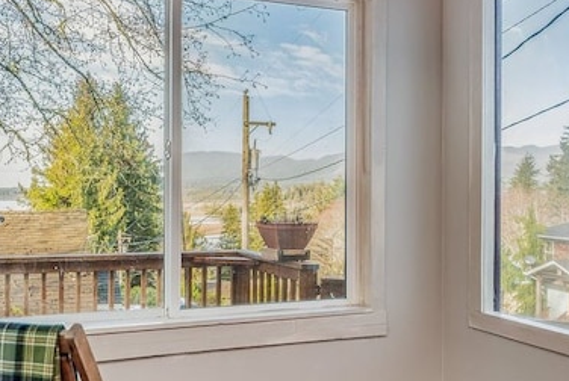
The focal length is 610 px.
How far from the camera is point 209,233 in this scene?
2.64 meters

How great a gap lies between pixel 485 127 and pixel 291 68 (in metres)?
0.89

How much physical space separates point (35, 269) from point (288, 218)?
111cm

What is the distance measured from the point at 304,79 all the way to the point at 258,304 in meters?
1.04

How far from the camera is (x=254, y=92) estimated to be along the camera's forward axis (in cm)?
271

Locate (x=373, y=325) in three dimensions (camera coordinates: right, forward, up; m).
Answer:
(0.40, 2.87, -0.62)

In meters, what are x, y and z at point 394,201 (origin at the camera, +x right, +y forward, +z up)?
(0.51, 2.92, -0.05)

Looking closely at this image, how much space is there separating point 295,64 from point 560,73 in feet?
3.54

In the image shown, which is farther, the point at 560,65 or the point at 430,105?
the point at 430,105

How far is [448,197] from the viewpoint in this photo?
298 centimetres

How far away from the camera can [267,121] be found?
2741 millimetres

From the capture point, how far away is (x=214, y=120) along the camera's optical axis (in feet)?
8.62

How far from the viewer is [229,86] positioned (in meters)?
2.65

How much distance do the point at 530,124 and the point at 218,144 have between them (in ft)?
4.28

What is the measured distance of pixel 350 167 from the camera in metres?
2.93

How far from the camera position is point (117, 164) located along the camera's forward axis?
2440mm

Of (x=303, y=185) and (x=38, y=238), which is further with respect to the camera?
(x=303, y=185)

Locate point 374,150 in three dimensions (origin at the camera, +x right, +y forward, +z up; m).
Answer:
(0.41, 2.87, 0.19)

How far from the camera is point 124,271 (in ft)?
8.13

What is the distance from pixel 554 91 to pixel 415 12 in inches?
30.2

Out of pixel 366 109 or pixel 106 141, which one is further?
pixel 366 109
